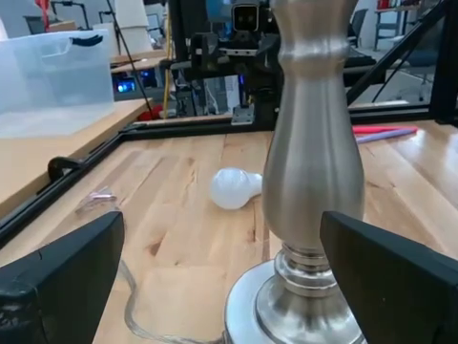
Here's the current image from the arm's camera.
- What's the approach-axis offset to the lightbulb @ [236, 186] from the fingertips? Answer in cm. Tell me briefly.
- Roughly 28.7 cm.
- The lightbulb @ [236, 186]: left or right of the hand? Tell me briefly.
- It's right for the lightbulb @ [236, 186].
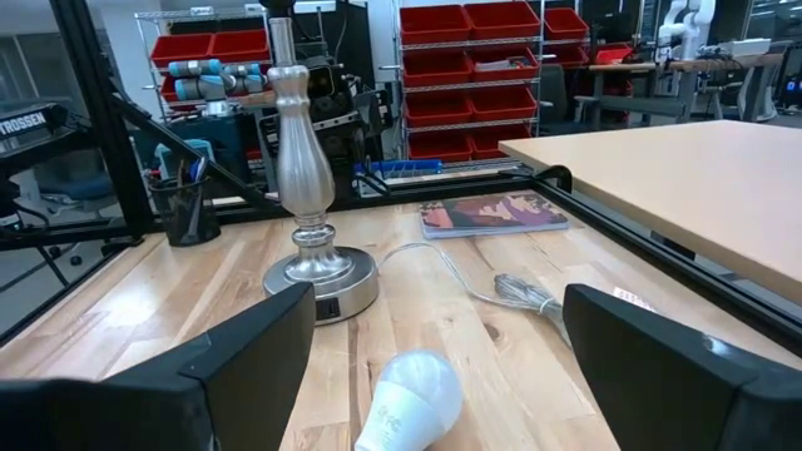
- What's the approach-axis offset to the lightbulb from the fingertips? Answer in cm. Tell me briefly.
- Roughly 9.5 cm.
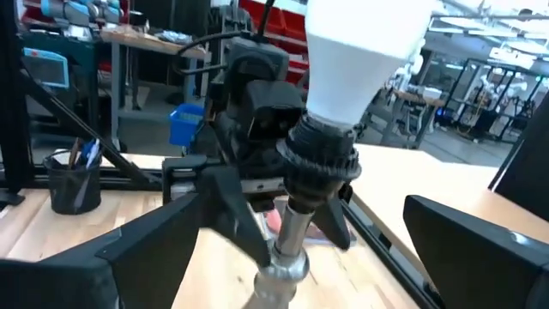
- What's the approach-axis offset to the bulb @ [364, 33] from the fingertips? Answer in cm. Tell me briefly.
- Roughly 3.7 cm.
